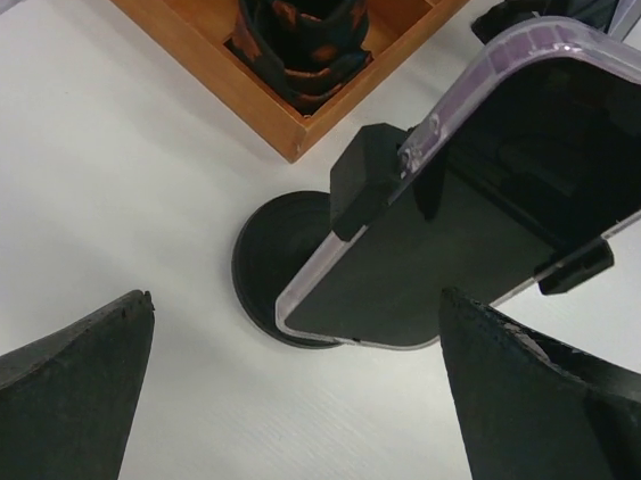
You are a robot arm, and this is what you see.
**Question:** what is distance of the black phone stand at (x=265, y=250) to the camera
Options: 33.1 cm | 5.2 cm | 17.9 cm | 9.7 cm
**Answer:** 33.1 cm

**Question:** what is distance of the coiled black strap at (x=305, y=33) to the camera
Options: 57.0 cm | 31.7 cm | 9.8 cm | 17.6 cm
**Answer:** 31.7 cm

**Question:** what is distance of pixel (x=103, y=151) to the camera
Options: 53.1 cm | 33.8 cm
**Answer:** 33.8 cm

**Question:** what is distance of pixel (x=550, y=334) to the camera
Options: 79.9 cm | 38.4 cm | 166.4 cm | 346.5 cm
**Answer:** 38.4 cm

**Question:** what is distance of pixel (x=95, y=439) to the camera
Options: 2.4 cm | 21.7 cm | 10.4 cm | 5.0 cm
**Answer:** 10.4 cm

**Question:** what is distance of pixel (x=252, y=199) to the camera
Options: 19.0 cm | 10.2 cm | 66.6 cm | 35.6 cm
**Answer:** 35.6 cm

